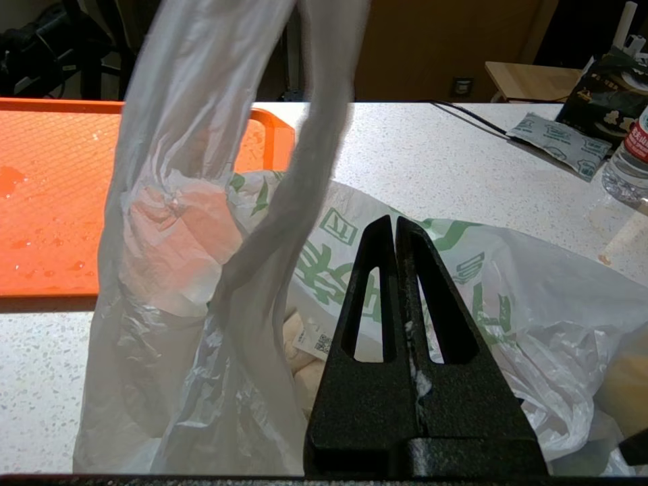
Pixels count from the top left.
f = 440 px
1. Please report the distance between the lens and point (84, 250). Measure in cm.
Looks like 44.3 cm.
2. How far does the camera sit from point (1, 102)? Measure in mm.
Looks like 577 mm.
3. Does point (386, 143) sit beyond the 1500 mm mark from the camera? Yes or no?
no
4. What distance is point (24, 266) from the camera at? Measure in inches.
16.8 in from the camera.
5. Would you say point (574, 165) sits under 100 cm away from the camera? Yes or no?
yes
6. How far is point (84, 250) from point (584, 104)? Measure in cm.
Roughly 67.8 cm.
